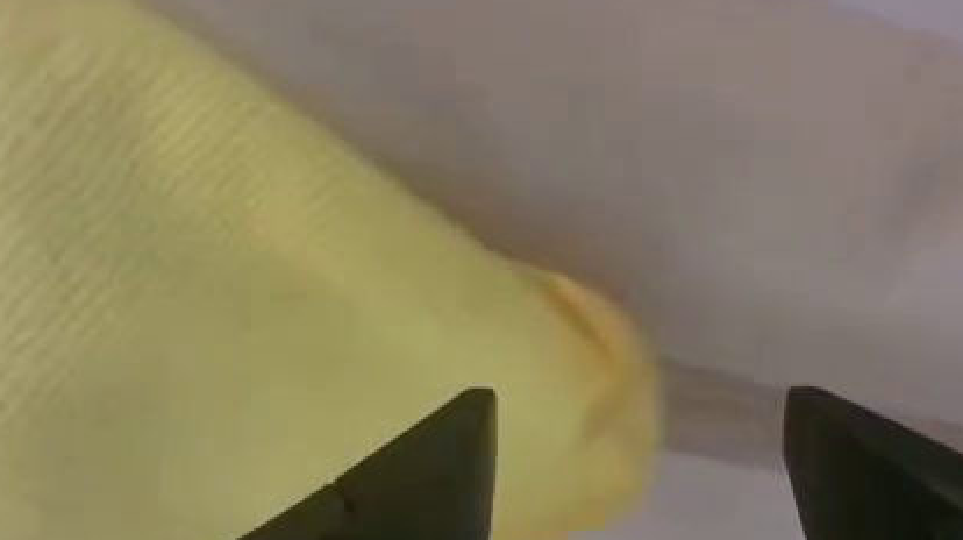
L/R of the yellow towel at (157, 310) w.r.t. gripper: left
the yellow towel forward separation from the jaw tips along the approach axis: 23mm
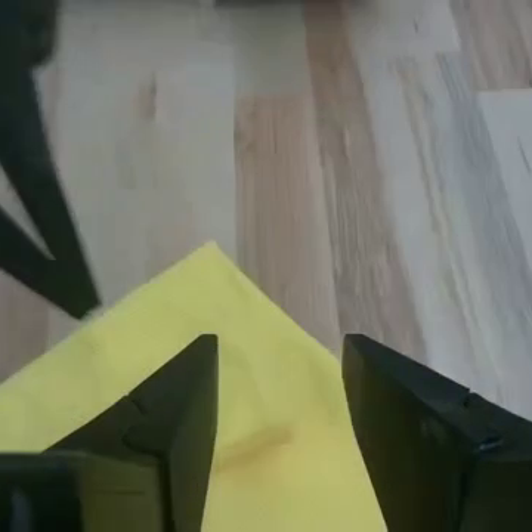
L/R of the yellow towel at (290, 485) w.r.t. gripper: right
the yellow towel forward separation from the jaw tips along the approach axis: 49mm
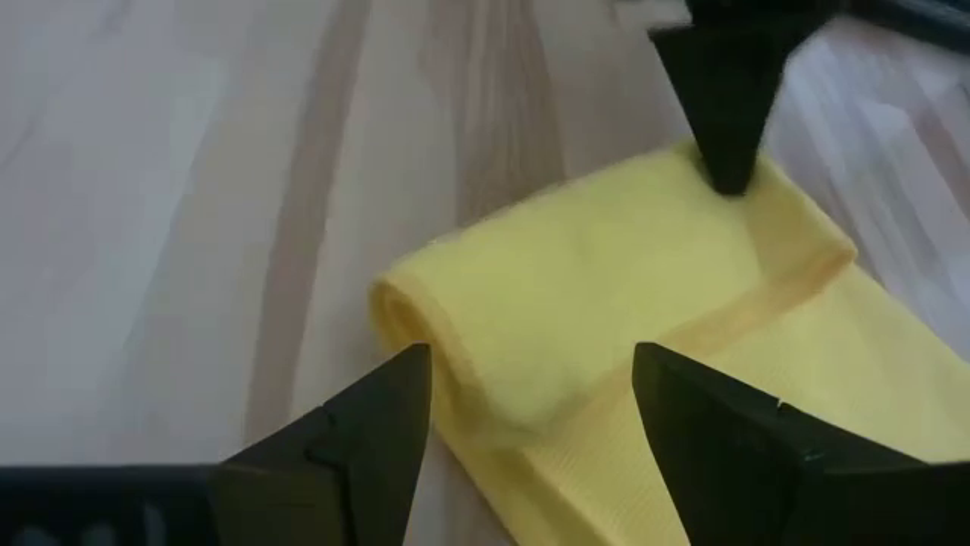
L/R of the yellow towel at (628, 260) w.r.t. gripper: right
the yellow towel forward separation from the jaw tips along the approach axis: 61mm
